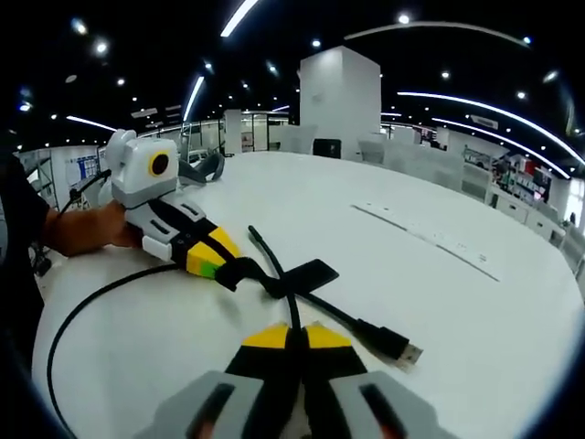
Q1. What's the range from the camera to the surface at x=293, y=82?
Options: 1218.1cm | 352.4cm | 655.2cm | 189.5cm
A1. 352.4cm

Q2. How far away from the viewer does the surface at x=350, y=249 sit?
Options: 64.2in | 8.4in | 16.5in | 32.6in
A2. 8.4in

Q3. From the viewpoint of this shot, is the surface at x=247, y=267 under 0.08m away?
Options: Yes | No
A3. No

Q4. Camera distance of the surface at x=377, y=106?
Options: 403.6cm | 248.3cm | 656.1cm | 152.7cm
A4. 248.3cm

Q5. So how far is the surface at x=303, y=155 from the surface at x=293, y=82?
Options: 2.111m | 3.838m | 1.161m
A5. 3.838m

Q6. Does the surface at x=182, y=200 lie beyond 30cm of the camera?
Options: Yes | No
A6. No

